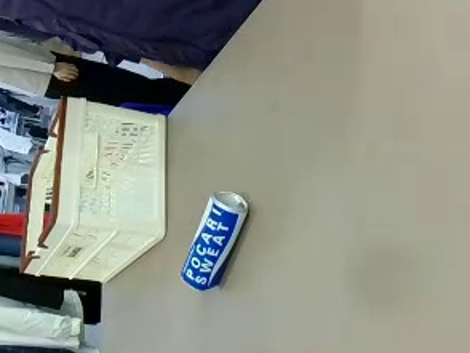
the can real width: 5.2 cm
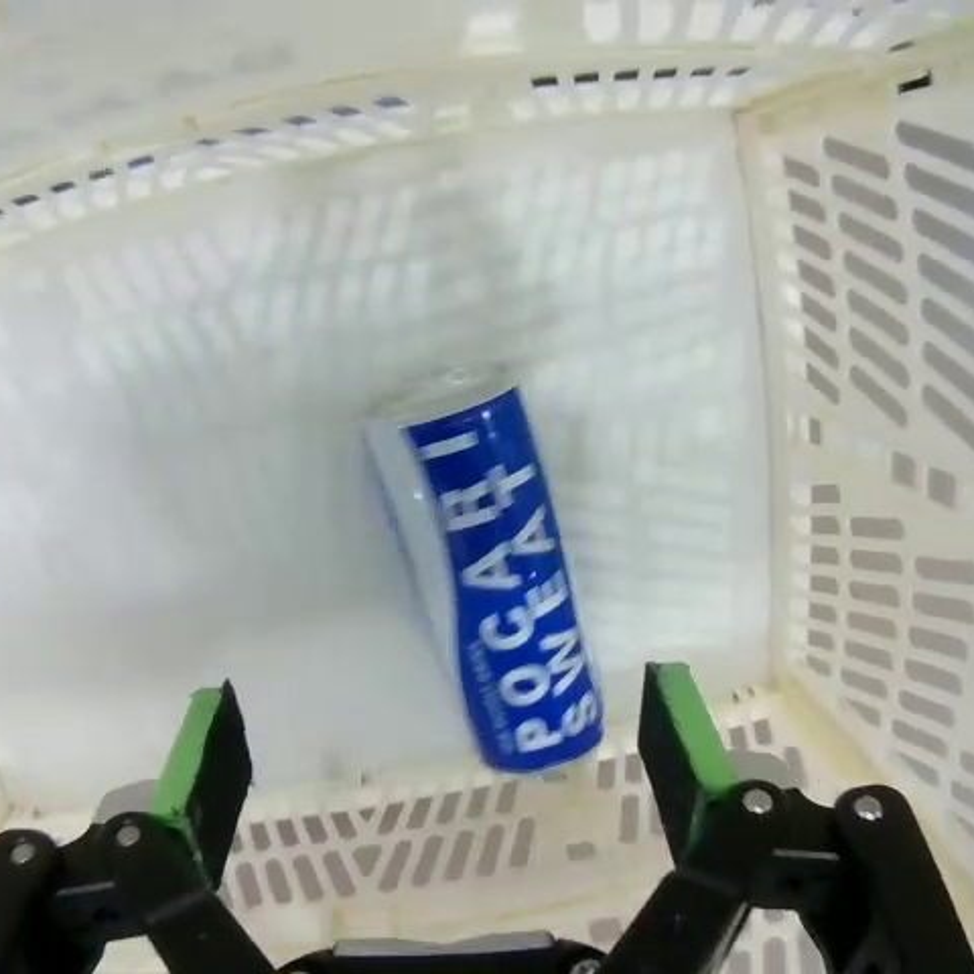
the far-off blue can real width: 4.3 cm
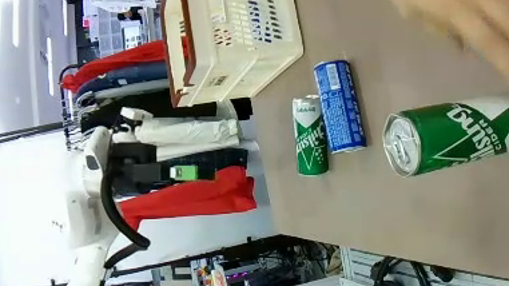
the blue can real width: 5.1 cm
